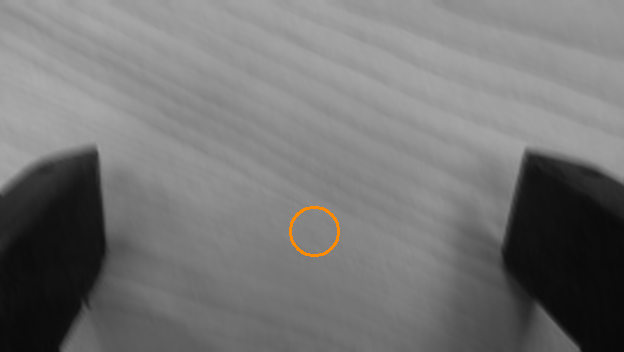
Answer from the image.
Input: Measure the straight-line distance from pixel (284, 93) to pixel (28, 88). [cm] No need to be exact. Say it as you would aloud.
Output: six centimetres
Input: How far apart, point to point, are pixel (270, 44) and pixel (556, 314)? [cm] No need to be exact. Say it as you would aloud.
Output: eight centimetres
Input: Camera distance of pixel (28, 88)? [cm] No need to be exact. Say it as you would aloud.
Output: eleven centimetres
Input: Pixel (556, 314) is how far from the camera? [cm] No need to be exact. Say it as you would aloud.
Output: eight centimetres
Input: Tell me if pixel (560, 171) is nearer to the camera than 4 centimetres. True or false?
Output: false
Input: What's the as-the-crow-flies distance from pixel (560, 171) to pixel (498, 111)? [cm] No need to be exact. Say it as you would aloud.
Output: four centimetres
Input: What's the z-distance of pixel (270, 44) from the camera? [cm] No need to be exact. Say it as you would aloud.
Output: twelve centimetres
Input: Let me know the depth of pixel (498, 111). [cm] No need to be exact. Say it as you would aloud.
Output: twelve centimetres
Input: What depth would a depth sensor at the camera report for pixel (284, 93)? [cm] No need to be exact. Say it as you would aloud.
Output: twelve centimetres
